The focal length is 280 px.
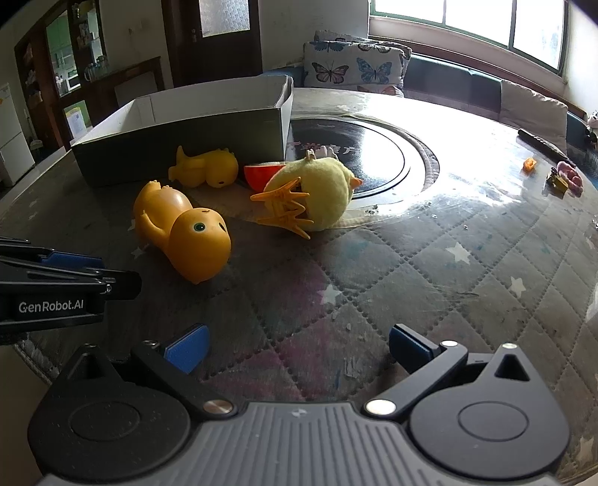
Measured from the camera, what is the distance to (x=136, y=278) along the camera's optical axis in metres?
0.16

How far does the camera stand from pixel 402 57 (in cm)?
121.2

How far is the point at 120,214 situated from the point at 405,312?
281 mm

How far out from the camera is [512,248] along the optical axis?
0.20 meters

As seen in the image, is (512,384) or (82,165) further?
(82,165)

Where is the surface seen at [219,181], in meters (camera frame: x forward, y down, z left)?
(0.249, -0.074, 0.075)

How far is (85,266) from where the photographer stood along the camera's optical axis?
0.400 feet

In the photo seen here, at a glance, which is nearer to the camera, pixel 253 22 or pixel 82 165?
pixel 82 165

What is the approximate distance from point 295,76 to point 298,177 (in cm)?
153.1

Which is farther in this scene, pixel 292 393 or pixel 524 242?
pixel 524 242

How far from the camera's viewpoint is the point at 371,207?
23.9cm

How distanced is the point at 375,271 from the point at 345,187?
0.209 feet

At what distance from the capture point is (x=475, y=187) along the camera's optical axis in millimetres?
265

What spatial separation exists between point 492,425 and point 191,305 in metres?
0.17

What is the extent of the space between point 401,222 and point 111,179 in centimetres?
33.7

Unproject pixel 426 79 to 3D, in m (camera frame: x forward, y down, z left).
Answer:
(1.373, -1.156, -0.821)

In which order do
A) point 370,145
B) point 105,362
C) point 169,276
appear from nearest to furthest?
point 105,362, point 169,276, point 370,145

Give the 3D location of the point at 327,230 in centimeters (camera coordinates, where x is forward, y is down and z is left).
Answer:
(21.8, -2.3, -2.3)

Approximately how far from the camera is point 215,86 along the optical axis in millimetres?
363

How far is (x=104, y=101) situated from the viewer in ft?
6.20

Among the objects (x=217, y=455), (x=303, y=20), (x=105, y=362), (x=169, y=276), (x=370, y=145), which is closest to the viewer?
(x=217, y=455)

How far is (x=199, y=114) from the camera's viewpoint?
0.40 metres

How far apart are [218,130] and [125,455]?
0.27 m
